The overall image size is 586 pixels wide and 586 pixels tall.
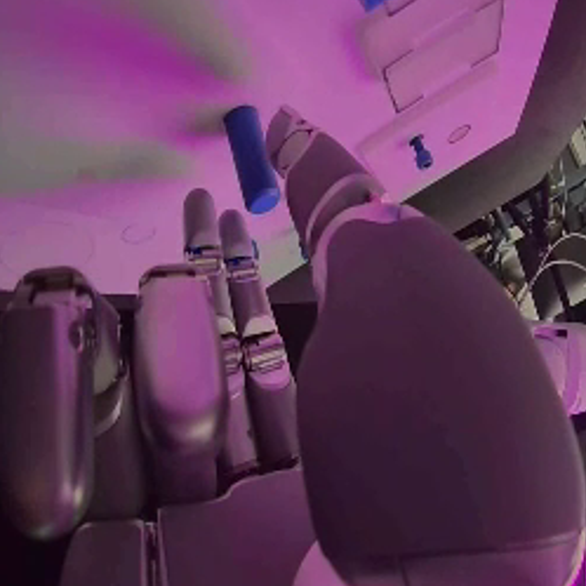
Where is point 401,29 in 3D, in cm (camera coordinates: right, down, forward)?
(4.5, -9.2, 11.3)

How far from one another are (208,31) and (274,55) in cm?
3.3

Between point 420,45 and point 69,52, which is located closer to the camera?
point 69,52

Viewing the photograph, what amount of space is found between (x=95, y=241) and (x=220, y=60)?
0.13 meters

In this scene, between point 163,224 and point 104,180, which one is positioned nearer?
point 104,180

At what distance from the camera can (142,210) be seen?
184 mm

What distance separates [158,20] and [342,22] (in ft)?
0.25

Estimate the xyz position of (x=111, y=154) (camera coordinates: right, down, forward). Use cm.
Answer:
(-8.8, -5.3, 13.4)

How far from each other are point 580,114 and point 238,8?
0.50 meters

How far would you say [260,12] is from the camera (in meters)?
0.10

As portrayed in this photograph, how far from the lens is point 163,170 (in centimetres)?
16.1

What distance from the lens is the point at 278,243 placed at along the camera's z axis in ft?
1.04

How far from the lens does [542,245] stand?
0.72 meters

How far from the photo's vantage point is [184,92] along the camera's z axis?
12.4cm

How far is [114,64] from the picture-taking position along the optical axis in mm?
97

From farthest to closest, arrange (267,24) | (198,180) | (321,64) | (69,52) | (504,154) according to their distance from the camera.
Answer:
(504,154) → (198,180) → (321,64) → (267,24) → (69,52)

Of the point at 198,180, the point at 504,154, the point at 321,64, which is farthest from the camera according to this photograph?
the point at 504,154

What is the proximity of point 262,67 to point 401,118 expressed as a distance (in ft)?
0.37

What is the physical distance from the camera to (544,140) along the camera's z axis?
1.164 feet

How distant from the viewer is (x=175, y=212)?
0.663ft

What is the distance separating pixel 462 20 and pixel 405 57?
3.1 centimetres

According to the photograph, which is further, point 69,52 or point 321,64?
point 321,64

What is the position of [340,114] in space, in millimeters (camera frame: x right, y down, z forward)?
(27, -86, 176)
